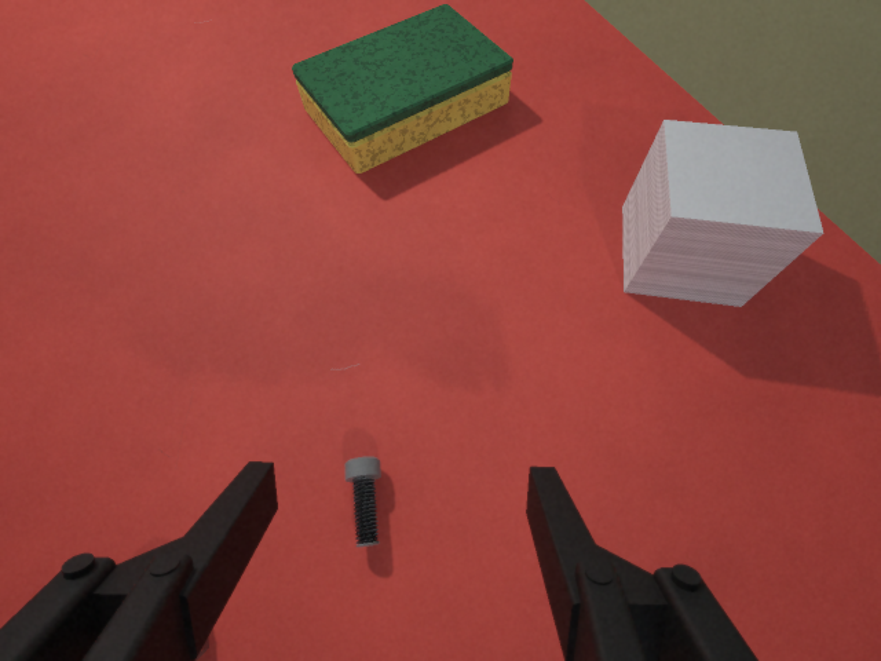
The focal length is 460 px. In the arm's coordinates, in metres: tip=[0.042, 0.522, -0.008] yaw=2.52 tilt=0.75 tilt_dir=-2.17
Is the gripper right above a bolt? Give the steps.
Bolt: pixel (364, 496)
Spot straight below the gripper: (414, 508)
Gap right in the picture ≈ -0.016 m
Gap up in the picture ≈ 0.002 m
Picture right, in the arm's axes = (cos(yaw), sin(yaw)) = (cos(2.52), sin(2.52)) = (-0.813, 0.582)
Picture up, in the arm's axes = (-sin(yaw), cos(yaw)) = (-0.582, -0.813)
Move = gap right * picture right + gap up * picture up = -0.016 * (-0.813, 0.582) + 0.002 * (-0.582, -0.813) = (0.012, -0.011) m
Goal = tip + move = (0.042, 0.522) + (0.012, -0.011) = (0.054, 0.511) m
Length of the move = sqrt(0.012^2 + (-0.011)^2) = 0.016 m
Lined up (within 0.02 m)? 0.016 < 0.02, so yes
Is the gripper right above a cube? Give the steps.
Cube: pixel (716, 212)
Spot straight below the gripper: (414, 508)
Gap right in the picture ≈ 0.102 m
Gap up in the picture ≈ 0.089 m
Picture right, in the arm's axes = (cos(yaw), sin(yaw)) = (cos(2.52), sin(2.52)) = (-0.813, 0.582)
Picture up, in the arm's axes = (-sin(yaw), cos(yaw)) = (-0.582, -0.813)
Move = gap right * picture right + gap up * picture up = 0.102 * (-0.813, 0.582) + 0.089 * (-0.582, -0.813) = (-0.135, -0.013) m
Goal = tip + move = (0.042, 0.522) + (-0.135, -0.013) = (-0.093, 0.509) m
Length of the move = sqrt((-0.135)^2 + (-0.013)^2) = 0.136 m
Lined up (within 0.02 m)? 0.136 >= 0.02, so no
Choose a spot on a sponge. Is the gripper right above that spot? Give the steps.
Sponge: pixel (404, 86)
Spot straight below the gripper: (414, 508)
Gap right in the picture ≈ -0.010 m
Gap up in the picture ≈ 0.188 m
Picture right, in the arm's axes = (cos(yaw), sin(yaw)) = (cos(2.52), sin(2.52)) = (-0.813, 0.582)
Picture up, in the arm's axes = (-sin(yaw), cos(yaw)) = (-0.582, -0.813)
Move = gap right * picture right + gap up * picture up = -0.010 * (-0.813, 0.582) + 0.188 * (-0.582, -0.813) = (-0.101, -0.159) m
Goal = tip + move = (0.042, 0.522) + (-0.101, -0.159) = (-0.059, 0.363) m
Length of the move = sqrt((-0.101)^2 + (-0.159)^2) = 0.188 m
Lined up (within 0.02 m)? 0.188 >= 0.02, so no
